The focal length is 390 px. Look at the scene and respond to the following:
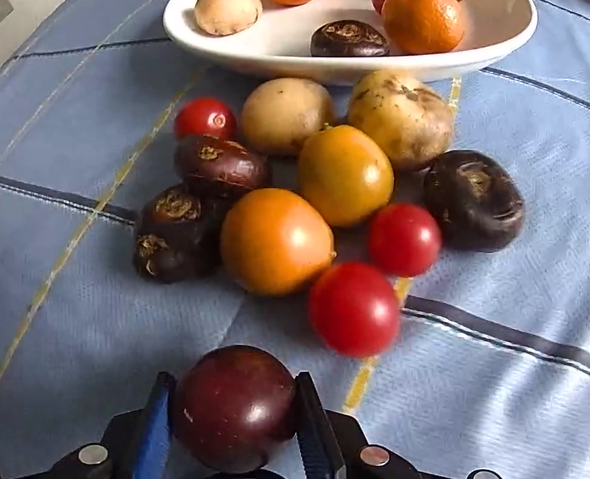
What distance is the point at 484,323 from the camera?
12.7cm

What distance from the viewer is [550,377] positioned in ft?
0.367

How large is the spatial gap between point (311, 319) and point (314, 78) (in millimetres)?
113

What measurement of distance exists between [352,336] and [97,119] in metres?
0.226

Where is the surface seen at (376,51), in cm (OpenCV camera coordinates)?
(4.3, -9.4, 17.3)

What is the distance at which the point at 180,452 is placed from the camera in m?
0.118

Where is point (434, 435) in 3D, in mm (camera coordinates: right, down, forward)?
(49, 63, 110)

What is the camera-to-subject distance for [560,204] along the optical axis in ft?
0.484

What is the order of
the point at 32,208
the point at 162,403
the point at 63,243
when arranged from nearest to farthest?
the point at 162,403 < the point at 63,243 < the point at 32,208

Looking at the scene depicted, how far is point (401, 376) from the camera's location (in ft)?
0.403

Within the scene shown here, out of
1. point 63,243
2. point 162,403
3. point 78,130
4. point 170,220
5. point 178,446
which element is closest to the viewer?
point 162,403

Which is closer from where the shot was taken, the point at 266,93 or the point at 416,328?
the point at 416,328

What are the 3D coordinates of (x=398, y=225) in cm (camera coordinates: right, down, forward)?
(3.5, -0.5, 12.8)

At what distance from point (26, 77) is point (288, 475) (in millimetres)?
433

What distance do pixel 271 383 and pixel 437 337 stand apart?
0.207 ft

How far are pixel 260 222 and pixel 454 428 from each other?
3.76 inches

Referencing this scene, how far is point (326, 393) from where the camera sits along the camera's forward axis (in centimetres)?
12.3

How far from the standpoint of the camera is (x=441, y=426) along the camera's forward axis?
0.367 ft

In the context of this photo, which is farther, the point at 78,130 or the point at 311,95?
the point at 78,130

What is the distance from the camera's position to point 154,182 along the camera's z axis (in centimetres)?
18.9

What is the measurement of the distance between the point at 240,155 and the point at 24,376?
144 millimetres

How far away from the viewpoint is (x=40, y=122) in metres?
0.255
